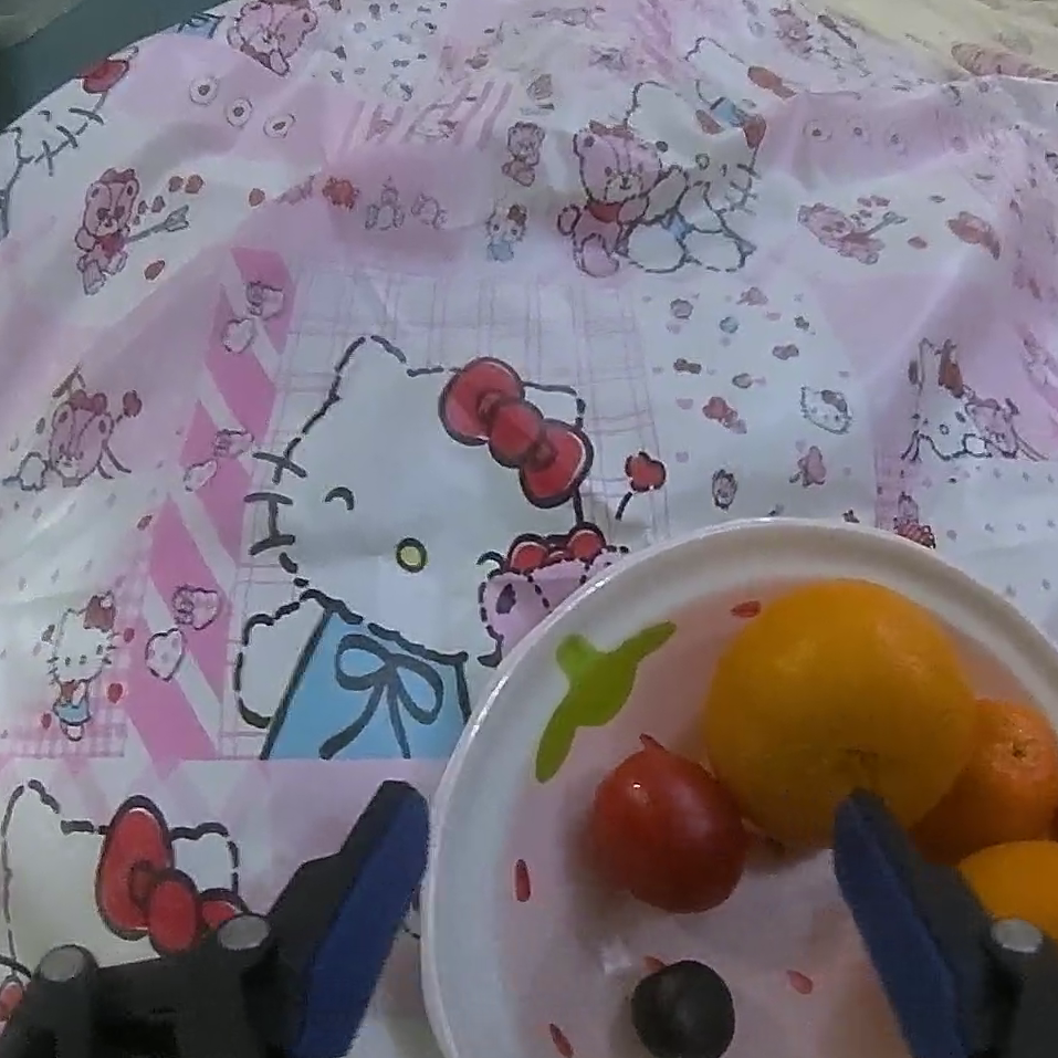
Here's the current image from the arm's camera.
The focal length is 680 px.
I'm curious how wide the red tomato seen at (x=669, y=837) is. Give it in inches. Use a full sentence. Measured across, the red tomato seen at (x=669, y=837) comes to 1.5 inches.
